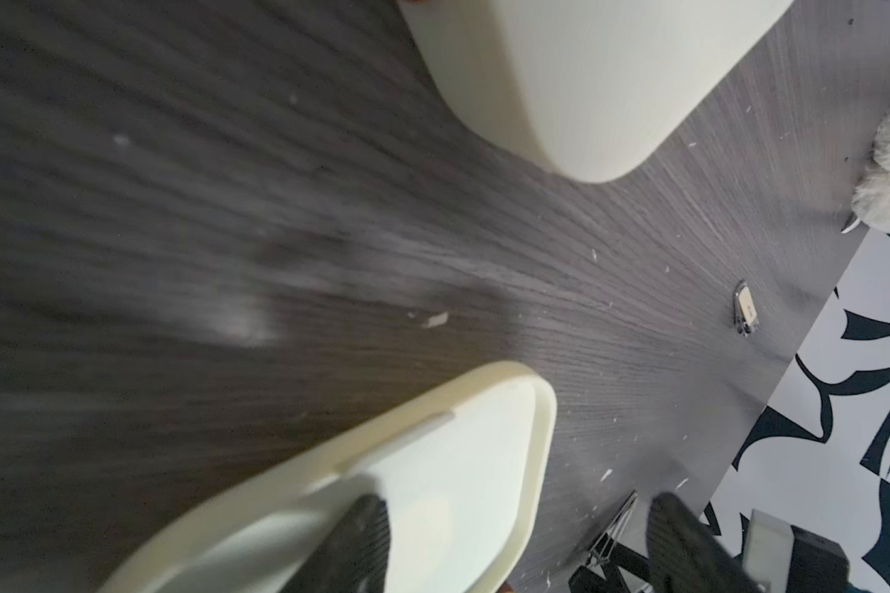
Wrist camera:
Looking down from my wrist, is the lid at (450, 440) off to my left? yep
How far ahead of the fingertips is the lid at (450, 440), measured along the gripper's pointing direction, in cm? About 1.6 cm, forward only.
